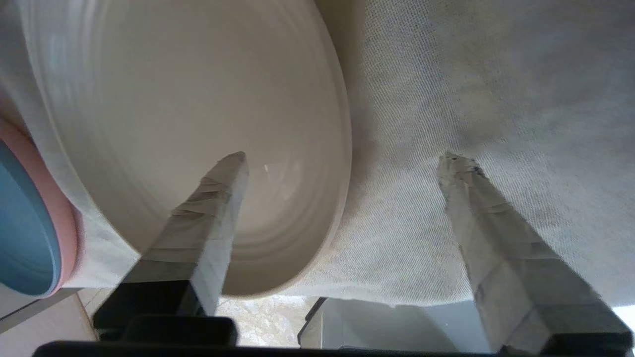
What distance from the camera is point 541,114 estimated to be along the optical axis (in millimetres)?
90

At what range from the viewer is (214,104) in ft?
0.513

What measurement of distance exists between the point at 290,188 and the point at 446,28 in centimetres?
9.6

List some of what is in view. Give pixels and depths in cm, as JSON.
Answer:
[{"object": "plate", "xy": [188, 124], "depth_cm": 17.0}]

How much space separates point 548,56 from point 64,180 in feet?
0.982

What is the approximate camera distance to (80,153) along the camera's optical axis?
193 mm

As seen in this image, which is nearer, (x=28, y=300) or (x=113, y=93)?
(x=113, y=93)

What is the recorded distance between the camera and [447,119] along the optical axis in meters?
0.103

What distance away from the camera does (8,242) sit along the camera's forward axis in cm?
31.8

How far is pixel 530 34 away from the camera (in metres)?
0.083

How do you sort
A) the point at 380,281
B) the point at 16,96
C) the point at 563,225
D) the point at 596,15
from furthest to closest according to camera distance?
1. the point at 16,96
2. the point at 380,281
3. the point at 563,225
4. the point at 596,15

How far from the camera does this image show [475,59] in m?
0.092

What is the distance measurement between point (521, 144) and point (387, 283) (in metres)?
0.088

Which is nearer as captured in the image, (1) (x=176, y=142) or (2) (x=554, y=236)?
(2) (x=554, y=236)

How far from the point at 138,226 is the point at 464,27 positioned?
0.670 ft

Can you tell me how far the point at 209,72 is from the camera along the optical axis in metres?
0.149

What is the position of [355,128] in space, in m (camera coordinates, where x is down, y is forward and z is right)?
(-0.019, 0.120, 0.013)

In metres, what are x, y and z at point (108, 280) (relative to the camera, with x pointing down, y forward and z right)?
(0.091, 0.279, -0.190)
